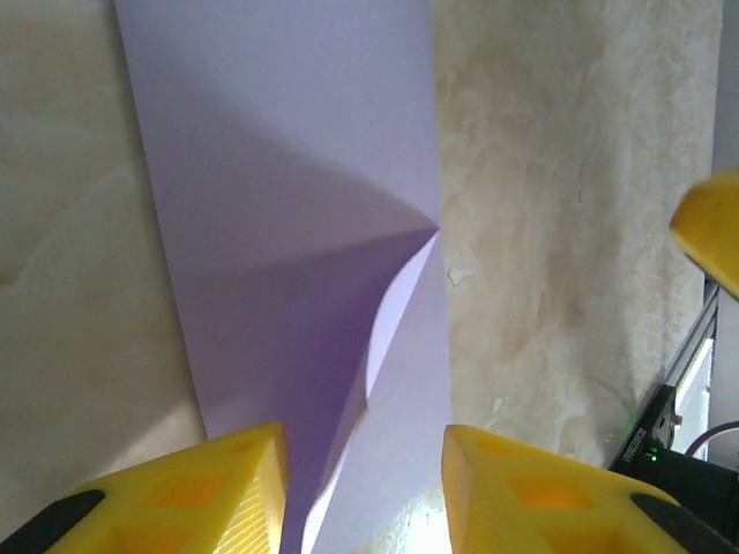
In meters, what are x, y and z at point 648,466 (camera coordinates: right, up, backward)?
(0.224, -0.145, -0.350)

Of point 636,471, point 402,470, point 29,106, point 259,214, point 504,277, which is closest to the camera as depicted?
point 29,106

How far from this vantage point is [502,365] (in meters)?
0.207

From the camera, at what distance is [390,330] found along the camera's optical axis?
152 millimetres

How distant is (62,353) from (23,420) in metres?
0.014

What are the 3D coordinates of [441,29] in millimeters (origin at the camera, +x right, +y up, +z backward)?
(27, 84, -151)

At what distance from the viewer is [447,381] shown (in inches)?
7.00

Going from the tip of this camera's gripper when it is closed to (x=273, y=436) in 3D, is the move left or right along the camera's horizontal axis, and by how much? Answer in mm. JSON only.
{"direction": "left", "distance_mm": 17}

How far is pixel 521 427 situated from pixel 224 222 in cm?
18.7

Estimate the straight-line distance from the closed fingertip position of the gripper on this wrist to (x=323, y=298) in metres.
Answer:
0.048

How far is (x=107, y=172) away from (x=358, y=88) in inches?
2.84

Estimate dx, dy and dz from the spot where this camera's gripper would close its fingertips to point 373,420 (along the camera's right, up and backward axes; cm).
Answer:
(0.3, -1.2, -5.7)

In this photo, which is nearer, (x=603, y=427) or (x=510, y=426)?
(x=510, y=426)

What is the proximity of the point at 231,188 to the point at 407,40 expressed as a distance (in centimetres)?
7.7

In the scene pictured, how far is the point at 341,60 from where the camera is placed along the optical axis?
0.124 m

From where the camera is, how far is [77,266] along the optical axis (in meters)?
0.087

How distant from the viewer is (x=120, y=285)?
93 millimetres

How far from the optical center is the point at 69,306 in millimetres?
87

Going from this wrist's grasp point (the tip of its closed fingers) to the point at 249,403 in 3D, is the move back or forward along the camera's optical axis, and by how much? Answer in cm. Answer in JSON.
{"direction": "forward", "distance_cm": 2.4}

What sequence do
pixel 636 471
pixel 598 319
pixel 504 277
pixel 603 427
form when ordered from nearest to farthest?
pixel 504 277, pixel 598 319, pixel 603 427, pixel 636 471

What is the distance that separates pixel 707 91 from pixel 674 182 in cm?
11.3

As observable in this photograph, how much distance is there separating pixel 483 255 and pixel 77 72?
14.7cm

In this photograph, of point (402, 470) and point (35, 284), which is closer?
point (35, 284)

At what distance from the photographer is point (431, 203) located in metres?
0.158

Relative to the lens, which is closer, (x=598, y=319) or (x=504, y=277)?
(x=504, y=277)

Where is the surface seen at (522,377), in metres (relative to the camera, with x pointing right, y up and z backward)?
(0.079, -0.048, -0.222)

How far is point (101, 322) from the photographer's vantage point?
91 mm
